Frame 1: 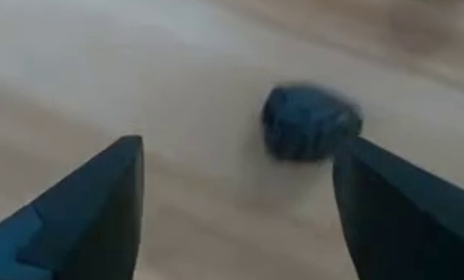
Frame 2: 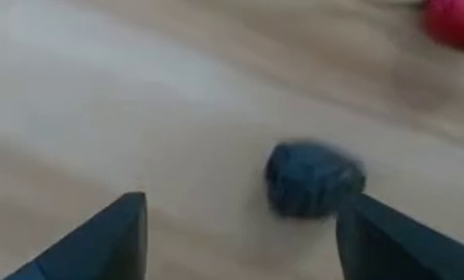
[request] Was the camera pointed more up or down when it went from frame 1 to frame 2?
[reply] up
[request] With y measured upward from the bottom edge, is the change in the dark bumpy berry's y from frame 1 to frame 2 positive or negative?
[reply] negative
